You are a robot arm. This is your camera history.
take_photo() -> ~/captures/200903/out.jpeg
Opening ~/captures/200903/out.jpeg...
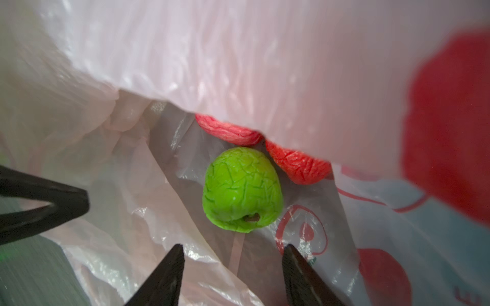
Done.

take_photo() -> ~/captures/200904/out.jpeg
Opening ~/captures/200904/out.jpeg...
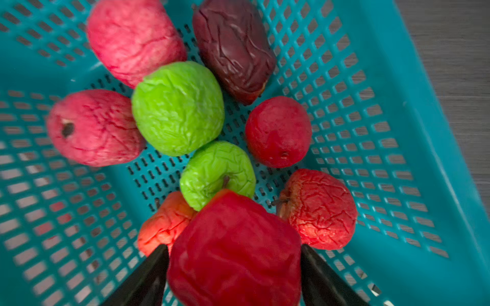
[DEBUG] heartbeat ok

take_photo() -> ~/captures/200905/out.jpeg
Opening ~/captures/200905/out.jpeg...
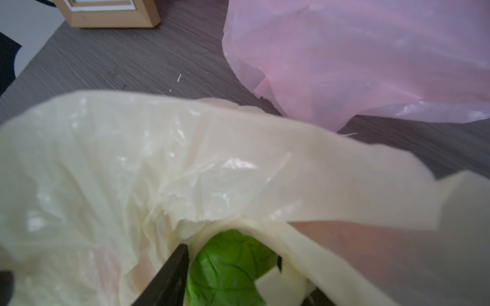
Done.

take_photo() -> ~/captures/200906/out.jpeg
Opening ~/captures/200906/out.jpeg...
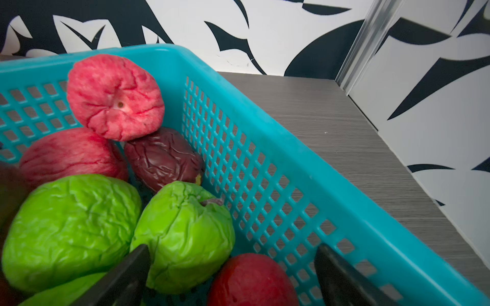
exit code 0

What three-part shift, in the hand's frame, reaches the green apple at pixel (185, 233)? To get to the green apple at pixel (185, 233): 2.8 cm left, 1.4 cm up and 0.1 cm back.
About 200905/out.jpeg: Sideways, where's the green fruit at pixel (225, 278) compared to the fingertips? Close to 0.7 cm left.
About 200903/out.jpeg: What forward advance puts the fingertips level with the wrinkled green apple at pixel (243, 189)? Estimated 2.2 cm.
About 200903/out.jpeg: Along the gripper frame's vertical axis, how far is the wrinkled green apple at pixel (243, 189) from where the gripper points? Offset is 2.3 cm up.
